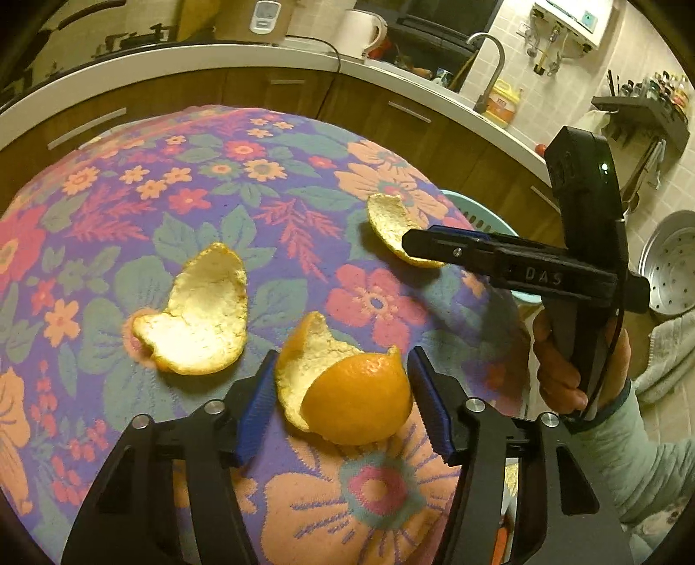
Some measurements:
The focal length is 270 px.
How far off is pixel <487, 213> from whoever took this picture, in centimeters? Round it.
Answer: 50
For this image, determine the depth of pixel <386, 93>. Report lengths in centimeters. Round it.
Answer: 65
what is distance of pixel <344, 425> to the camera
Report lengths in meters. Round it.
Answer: 0.09
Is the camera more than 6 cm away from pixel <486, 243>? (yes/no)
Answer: Yes
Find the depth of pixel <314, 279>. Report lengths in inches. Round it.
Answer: 6
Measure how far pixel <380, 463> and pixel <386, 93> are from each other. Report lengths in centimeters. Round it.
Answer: 87
